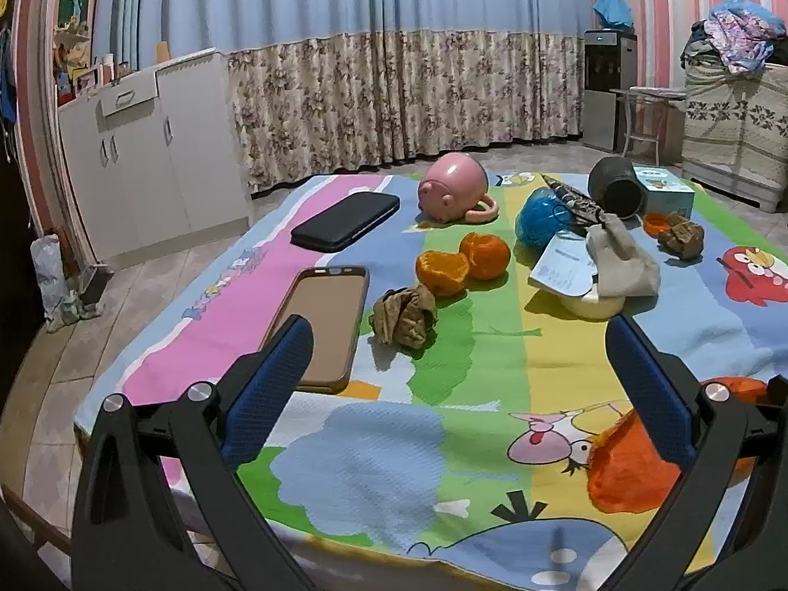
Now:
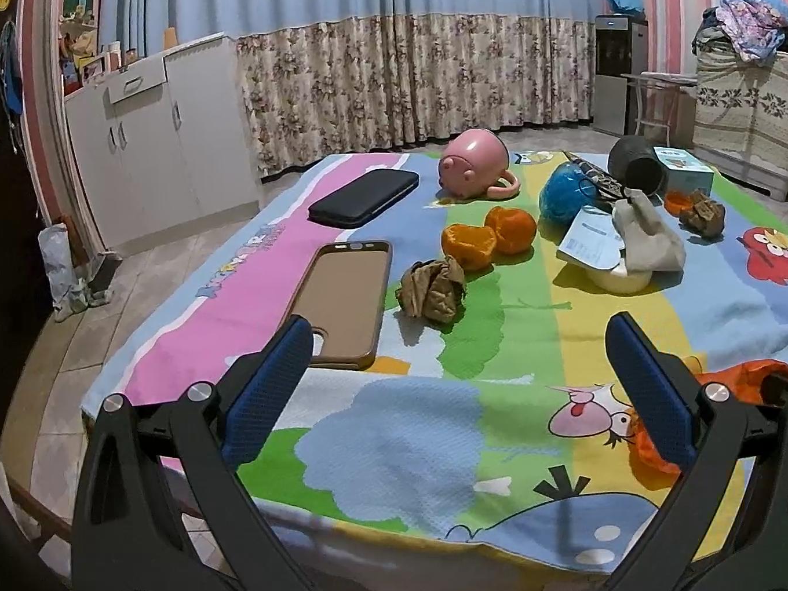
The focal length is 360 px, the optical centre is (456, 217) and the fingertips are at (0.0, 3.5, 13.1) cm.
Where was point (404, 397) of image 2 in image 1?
[373, 421]
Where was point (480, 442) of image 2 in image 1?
[442, 466]
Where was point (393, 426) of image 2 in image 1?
[361, 448]
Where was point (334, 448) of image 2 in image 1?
[307, 467]
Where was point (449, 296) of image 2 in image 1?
[419, 323]
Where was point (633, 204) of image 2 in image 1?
[607, 229]
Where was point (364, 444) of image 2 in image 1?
[335, 464]
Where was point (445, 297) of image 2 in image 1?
[416, 324]
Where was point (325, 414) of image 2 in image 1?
[298, 435]
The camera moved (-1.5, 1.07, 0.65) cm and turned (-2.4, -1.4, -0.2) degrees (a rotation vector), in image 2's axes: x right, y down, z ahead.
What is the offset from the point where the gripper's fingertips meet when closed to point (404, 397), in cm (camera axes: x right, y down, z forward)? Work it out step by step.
In image 1: (373, 421)
Lens distortion: too large to triangulate
Depth by eye: about 16.6 cm
Right of the camera: about -2.7 cm
Down from the camera: about 9.2 cm
Offset = (right, down, depth) - fingertips = (-2.7, 9.2, 16.6) - (0.0, 3.5, 13.1) = (-2.7, 5.7, 3.5) cm
Between the fingers? no
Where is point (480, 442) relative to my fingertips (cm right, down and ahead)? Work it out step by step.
In image 1: (442, 466)
Lens distortion: too large to triangulate
Depth by eye: about 14.4 cm
Right of the camera: about 1.1 cm
Down from the camera: about 10.6 cm
Offset = (right, down, depth) - fingertips = (1.1, 10.6, 14.4) - (0.0, 3.5, 13.1) = (1.1, 7.1, 1.3) cm
Between the fingers? no
